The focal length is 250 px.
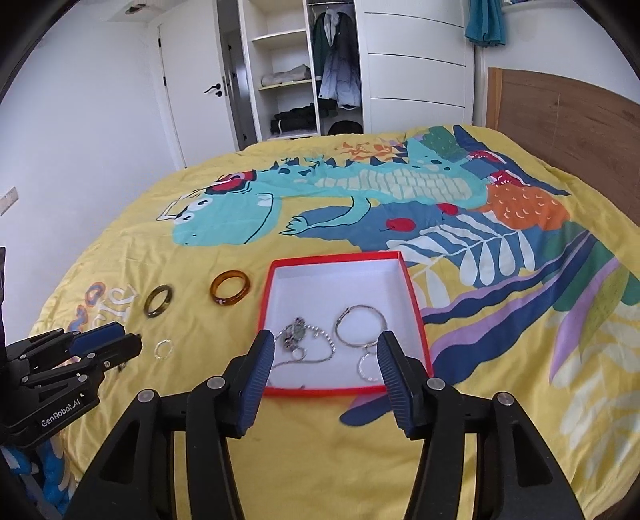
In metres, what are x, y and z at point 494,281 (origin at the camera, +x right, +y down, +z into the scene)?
(0.284, 0.014, 0.345)

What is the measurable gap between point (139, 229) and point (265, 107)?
121.0 centimetres

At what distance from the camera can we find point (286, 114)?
4.657 feet

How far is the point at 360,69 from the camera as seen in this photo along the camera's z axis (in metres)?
1.048

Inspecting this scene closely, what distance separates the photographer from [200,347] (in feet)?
1.066

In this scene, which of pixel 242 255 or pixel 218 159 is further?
pixel 218 159

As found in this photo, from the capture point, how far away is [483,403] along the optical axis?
64 mm

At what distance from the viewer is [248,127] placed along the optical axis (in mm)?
1729

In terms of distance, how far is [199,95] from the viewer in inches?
54.70

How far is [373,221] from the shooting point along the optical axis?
1.650ft

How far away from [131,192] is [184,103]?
89.3 cm

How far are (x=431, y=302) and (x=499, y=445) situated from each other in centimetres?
31.3

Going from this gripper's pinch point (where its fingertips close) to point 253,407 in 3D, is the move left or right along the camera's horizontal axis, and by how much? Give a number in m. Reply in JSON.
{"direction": "left", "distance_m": 0.026}

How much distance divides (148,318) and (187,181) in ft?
2.607

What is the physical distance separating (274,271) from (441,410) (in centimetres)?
34.4

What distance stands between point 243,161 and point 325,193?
0.556 m

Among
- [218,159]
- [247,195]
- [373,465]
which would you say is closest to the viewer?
[373,465]

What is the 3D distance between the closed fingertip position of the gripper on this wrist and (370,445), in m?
0.173

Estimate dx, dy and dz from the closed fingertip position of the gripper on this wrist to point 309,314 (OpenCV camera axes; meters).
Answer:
(-0.024, 0.022, 0.222)

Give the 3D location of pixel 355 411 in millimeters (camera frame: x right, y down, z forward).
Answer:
(34, 154, 244)

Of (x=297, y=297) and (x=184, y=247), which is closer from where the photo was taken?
(x=297, y=297)

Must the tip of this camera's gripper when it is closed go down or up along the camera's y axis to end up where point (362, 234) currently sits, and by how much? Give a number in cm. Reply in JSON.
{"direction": "up", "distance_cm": 11.2}

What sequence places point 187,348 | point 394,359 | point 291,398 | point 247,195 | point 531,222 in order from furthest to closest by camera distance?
point 247,195
point 531,222
point 187,348
point 291,398
point 394,359

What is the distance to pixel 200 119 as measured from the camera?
5.128 ft

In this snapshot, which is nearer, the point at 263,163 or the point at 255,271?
the point at 255,271

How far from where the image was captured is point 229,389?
0.236 ft

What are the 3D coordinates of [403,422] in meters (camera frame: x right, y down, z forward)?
(0.026, 0.050, 0.069)
